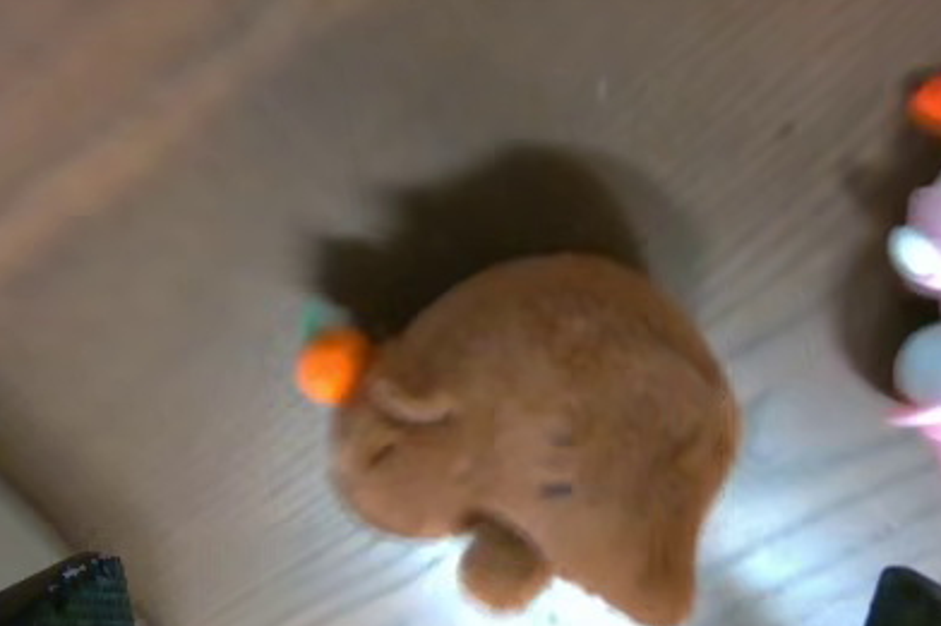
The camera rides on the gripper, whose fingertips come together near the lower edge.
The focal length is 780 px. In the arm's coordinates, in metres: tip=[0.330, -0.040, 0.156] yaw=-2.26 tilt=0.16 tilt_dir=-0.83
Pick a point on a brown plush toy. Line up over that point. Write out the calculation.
Brown plush toy: pixel (538, 413)
Going straight down, the gripper lands at: (479, 362)
Error right in the picture ≈ 0.015 m
Error up in the picture ≈ -0.012 m
Picture right, in the arm's axes = (cos(yaw), sin(yaw)) = (cos(-2.26), sin(-2.26)) = (-0.636, -0.772)
Picture up, in the arm's axes = (-sin(yaw), cos(yaw)) = (0.772, -0.636)
Move = error right × picture right + error up × picture up = 0.015 × (-0.636, -0.772) + (-0.012) × (0.772, -0.636) = (-0.019, -0.004) m
Goal = tip + move = (0.330, -0.040) + (-0.019, -0.004) = (0.311, -0.044) m
Distance to move = √((-0.019)² + (-0.004)²) = 0.019 m
Lined up to begin with (within 0.02 m)? 0.019 < 0.02, so yes
